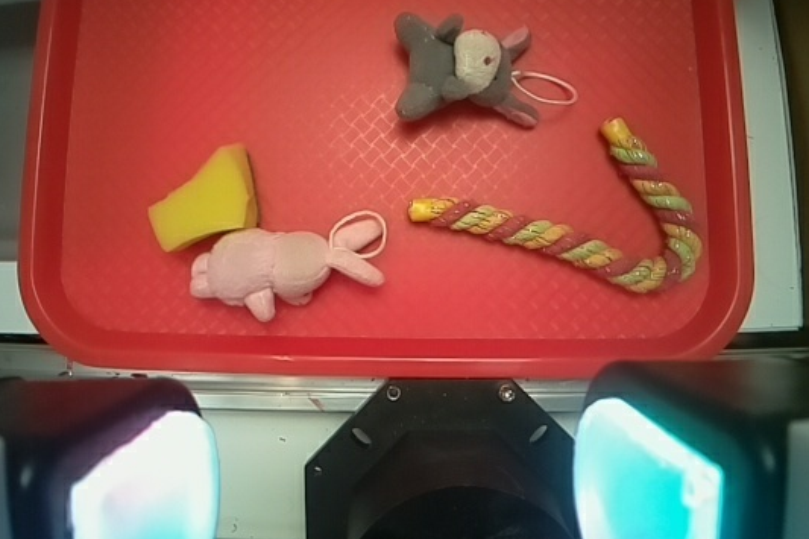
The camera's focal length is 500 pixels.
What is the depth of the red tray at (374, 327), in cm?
29.6
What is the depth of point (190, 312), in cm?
29.4
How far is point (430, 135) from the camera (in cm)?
29.5
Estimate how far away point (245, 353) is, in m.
0.282
